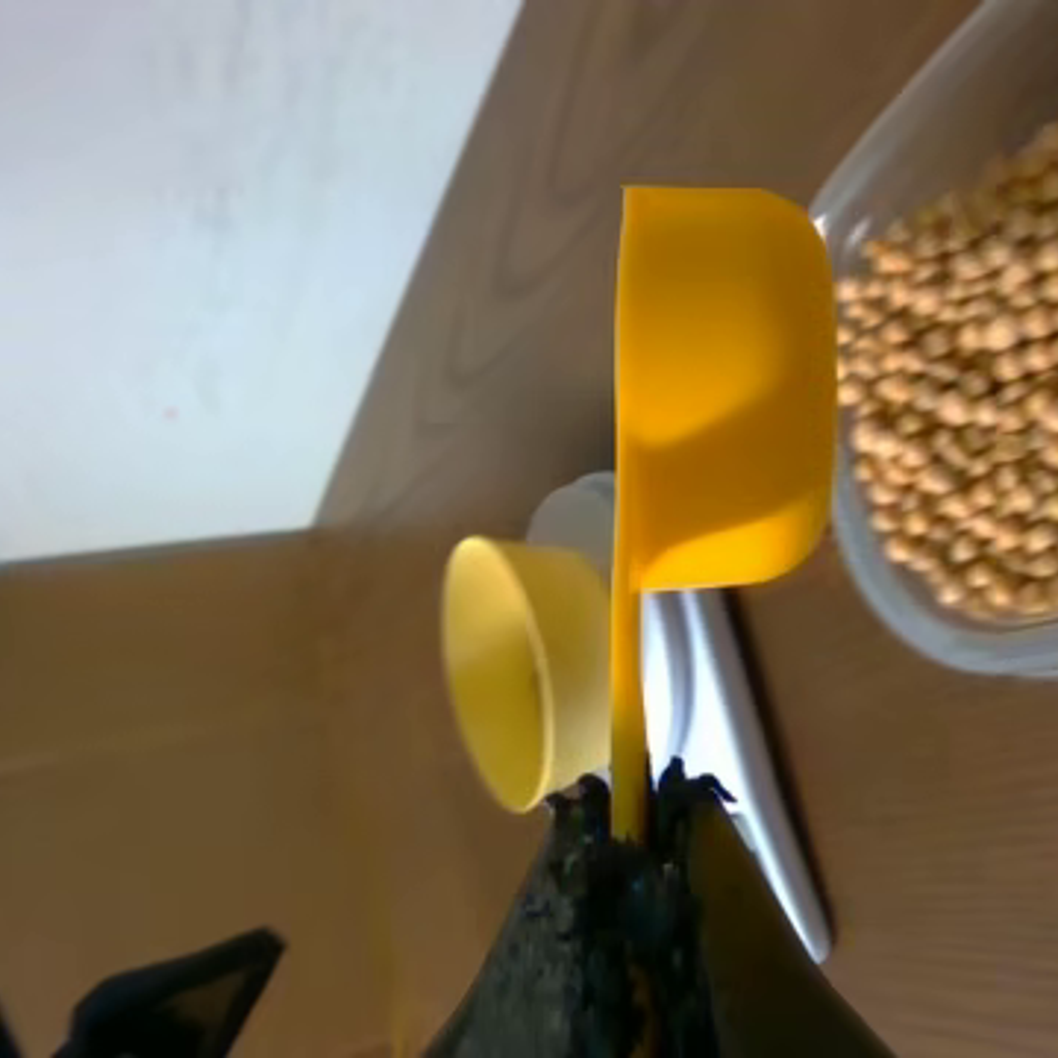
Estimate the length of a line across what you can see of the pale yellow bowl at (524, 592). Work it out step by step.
Real span ~ 11.6 cm
Opposite edges: (526, 545), (526, 809)
Apparent span = 809 - 545 = 264 px
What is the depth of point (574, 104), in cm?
46.6
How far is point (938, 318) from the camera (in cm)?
20.5
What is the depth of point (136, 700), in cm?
105.7
